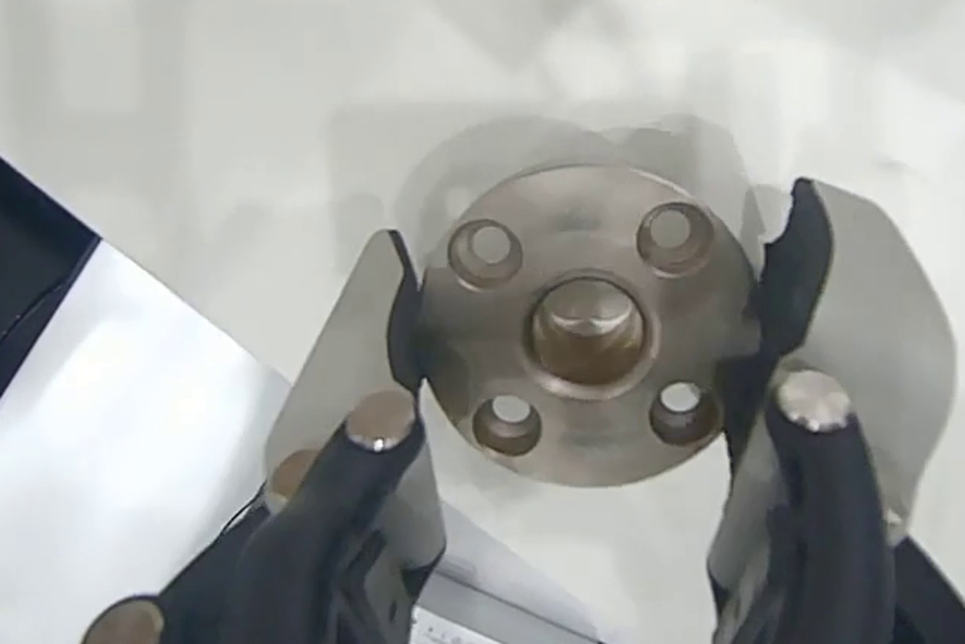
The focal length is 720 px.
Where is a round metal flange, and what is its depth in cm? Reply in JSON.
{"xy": [586, 333], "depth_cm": 11.3}
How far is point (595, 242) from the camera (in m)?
0.111
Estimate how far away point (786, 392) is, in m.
0.086
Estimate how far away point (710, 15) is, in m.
0.123
